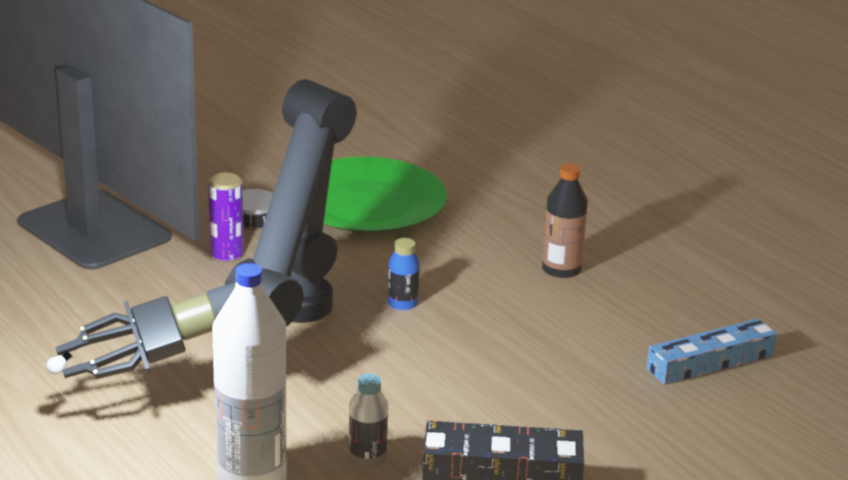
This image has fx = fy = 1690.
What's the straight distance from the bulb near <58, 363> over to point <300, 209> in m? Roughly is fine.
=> Around 0.4 meters.
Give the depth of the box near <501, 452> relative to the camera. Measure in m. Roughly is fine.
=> Its depth is about 2.1 meters.
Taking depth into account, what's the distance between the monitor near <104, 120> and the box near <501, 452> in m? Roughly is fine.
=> Straight line: 0.9 meters.
